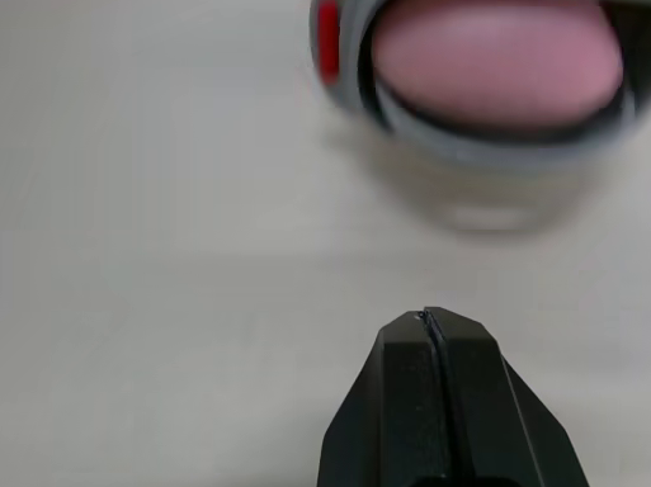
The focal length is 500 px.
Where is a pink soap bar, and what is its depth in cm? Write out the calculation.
Location: (506, 37)
Opposite edges: (373, 54), (621, 64)
Size in pixels = sqrt((621 - 373)**2 + (64 - 54)**2) = 248 px
True size ~ 5.3 cm
Depth = focal length * true size / size in pixels = 500 * 5.3 / 248 = 10.7 cm
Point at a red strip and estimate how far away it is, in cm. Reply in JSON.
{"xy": [329, 5], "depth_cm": 10.6}
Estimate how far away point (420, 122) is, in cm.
11.0
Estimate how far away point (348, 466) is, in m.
0.061
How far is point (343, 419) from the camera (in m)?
0.068
